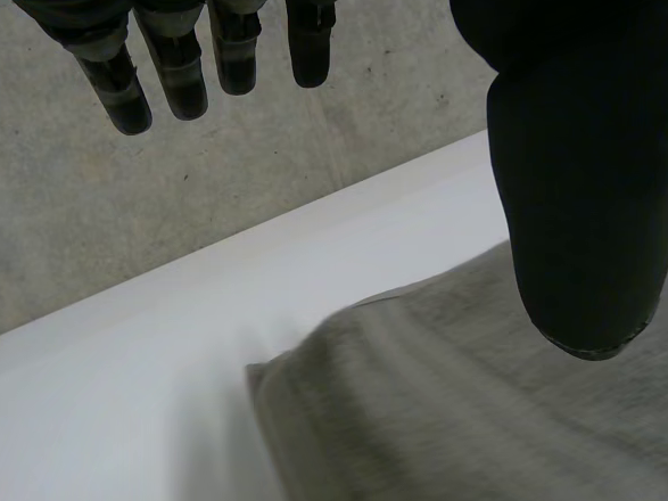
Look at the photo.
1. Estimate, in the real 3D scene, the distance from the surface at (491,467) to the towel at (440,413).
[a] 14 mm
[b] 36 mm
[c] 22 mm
[b] 36 mm
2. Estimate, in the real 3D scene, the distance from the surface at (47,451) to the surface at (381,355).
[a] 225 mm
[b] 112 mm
[a] 225 mm
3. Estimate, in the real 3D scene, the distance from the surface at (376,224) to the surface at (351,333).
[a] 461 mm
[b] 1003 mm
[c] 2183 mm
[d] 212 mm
[d] 212 mm
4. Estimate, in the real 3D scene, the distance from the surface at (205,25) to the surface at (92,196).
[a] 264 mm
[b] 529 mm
[a] 264 mm
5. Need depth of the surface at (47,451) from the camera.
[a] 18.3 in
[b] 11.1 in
[b] 11.1 in
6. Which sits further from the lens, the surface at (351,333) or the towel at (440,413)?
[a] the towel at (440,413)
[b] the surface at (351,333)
[b] the surface at (351,333)
